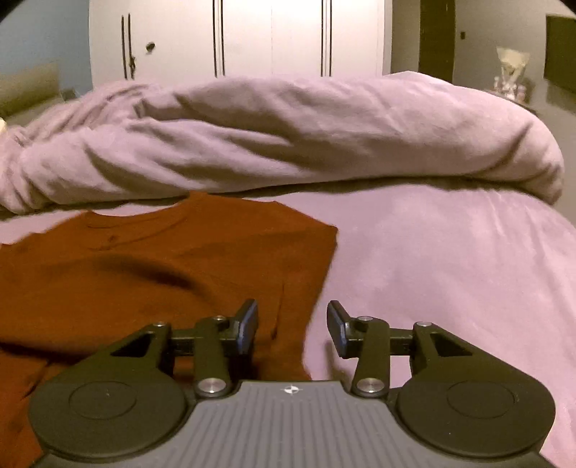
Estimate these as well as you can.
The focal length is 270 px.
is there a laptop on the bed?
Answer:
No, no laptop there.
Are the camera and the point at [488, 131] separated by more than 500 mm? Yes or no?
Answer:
No
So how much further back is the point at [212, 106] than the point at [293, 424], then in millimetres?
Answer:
291 mm
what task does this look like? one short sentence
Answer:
It looks like a garment is being folded on a bed.
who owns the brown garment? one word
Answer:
Unknown
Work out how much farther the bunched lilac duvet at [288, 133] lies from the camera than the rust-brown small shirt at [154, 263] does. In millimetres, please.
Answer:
116 mm
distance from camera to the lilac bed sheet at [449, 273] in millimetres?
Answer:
215 mm
